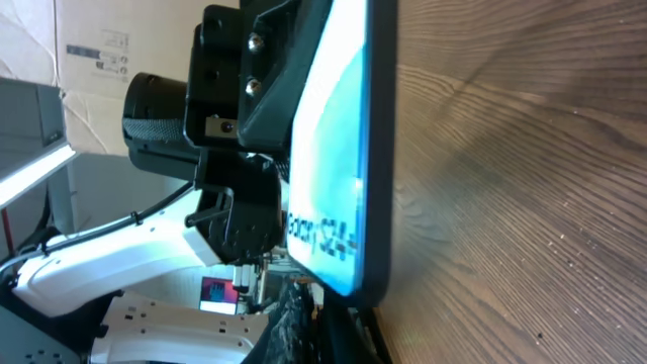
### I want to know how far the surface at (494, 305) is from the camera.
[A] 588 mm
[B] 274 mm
[B]

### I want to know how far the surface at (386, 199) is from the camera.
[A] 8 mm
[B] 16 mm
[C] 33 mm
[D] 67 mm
[D]

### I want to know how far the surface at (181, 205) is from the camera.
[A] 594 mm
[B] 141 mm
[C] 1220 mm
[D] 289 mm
[D]

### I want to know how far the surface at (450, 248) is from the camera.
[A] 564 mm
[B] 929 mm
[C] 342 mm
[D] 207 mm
[C]

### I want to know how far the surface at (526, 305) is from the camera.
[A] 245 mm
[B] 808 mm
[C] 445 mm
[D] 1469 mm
[A]

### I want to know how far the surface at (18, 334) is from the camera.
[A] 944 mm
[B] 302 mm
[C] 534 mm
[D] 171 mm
[B]

